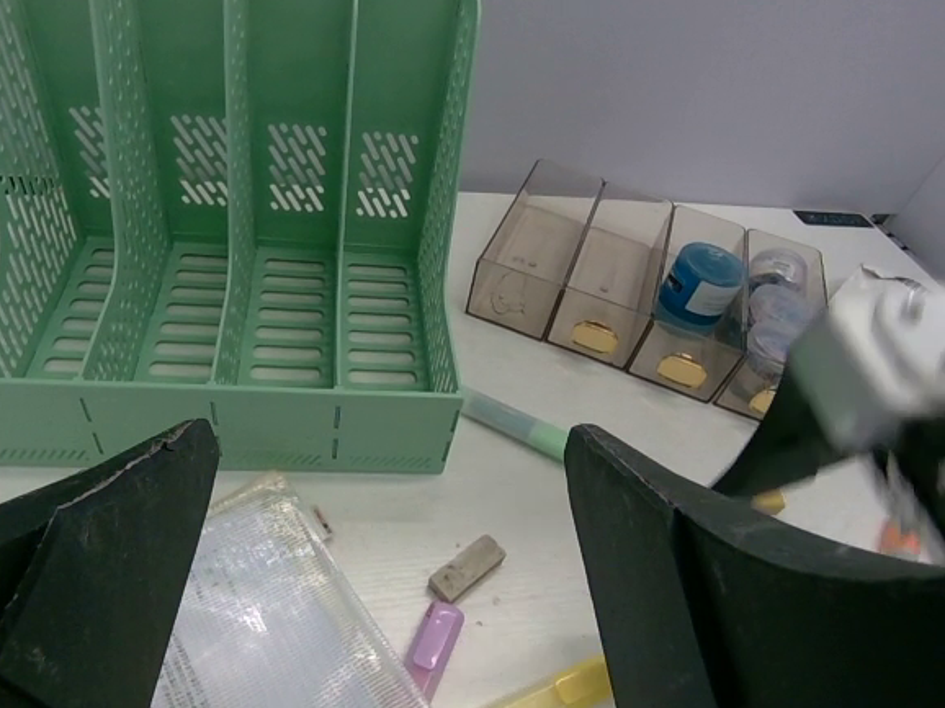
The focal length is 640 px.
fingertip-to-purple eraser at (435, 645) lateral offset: 2 cm to the right
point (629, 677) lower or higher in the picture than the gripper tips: lower
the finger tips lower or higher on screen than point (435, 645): higher
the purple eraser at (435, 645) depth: 38 cm
